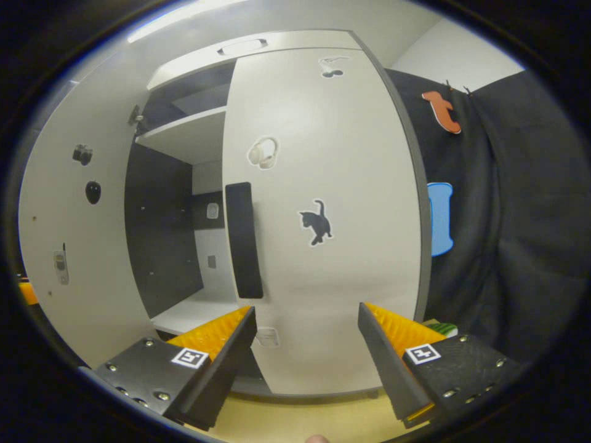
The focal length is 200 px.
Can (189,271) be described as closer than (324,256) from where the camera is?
No

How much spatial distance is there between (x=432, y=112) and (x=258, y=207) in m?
0.82

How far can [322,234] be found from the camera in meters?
0.23

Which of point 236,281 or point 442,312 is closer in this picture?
point 236,281

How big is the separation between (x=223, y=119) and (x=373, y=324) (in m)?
0.41

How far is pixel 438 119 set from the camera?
522 millimetres

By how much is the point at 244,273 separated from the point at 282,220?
0.271 ft

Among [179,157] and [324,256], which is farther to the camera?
[179,157]

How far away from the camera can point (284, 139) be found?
8.99 inches

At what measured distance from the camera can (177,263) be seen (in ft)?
1.38

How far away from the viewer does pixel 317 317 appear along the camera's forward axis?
232mm

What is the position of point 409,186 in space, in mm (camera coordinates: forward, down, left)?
(217, -52, -145)

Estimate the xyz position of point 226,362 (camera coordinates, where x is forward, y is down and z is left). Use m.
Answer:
(0.072, 0.082, 0.037)

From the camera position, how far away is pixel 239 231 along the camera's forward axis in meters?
0.20

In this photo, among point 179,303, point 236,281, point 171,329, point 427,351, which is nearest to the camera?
point 427,351

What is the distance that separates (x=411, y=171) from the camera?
0.709ft

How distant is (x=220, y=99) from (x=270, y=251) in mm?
515

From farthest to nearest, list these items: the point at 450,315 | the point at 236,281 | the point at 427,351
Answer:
the point at 450,315, the point at 236,281, the point at 427,351

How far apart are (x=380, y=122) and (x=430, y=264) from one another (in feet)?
0.75

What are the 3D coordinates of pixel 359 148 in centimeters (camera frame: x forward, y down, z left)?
(22.2, -10.5, -7.9)

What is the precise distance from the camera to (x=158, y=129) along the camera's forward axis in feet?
0.95

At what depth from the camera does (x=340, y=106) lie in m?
0.22

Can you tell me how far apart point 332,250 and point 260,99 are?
0.26m
